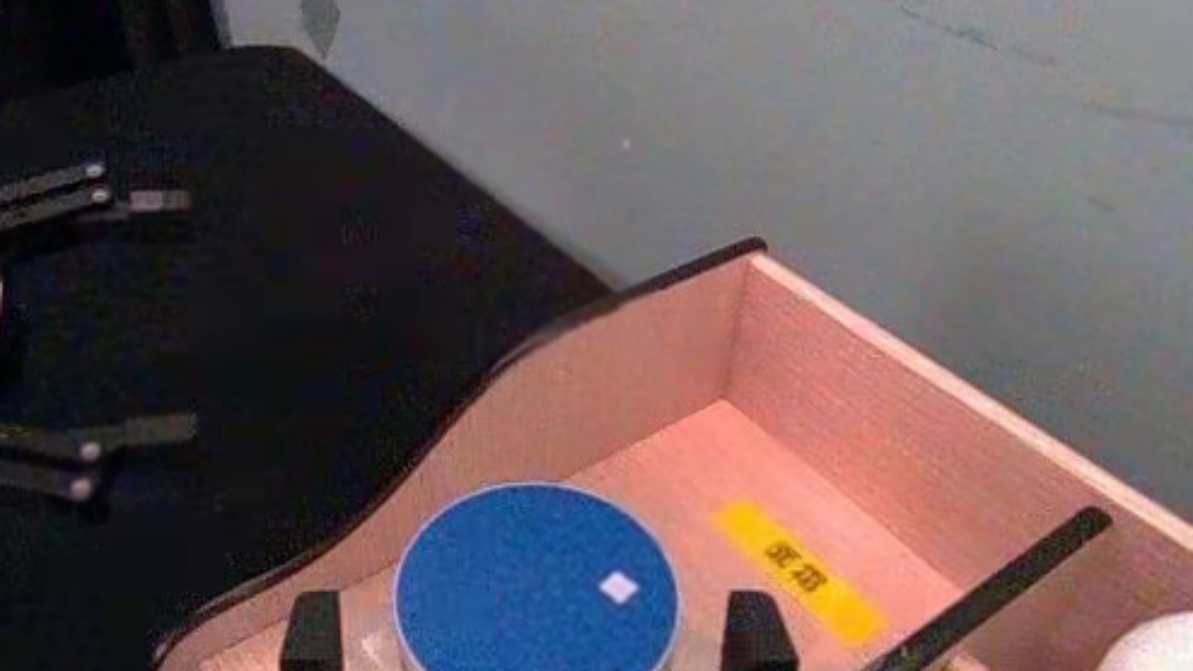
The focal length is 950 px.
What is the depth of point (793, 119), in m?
0.355
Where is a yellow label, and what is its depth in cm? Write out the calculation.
Pixel: (836, 604)
Edge pixels: (727, 508), (872, 636)
Span in the image = sqrt((872 - 727)^2 + (636 - 508)^2) = 193 px
True span ≈ 4.9 cm
Depth = focal length * true span / span in the image = 950 * 4.9 / 193 = 24.1 cm
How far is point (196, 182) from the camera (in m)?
0.578
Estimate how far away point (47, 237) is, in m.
0.286
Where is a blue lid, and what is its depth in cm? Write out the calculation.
Pixel: (534, 597)
Edge pixels: (397, 603), (677, 603)
Span in the image = 677 - 397 = 280 px
True span ≈ 4.6 cm
Depth = focal length * true span / span in the image = 950 * 4.6 / 280 = 15.6 cm
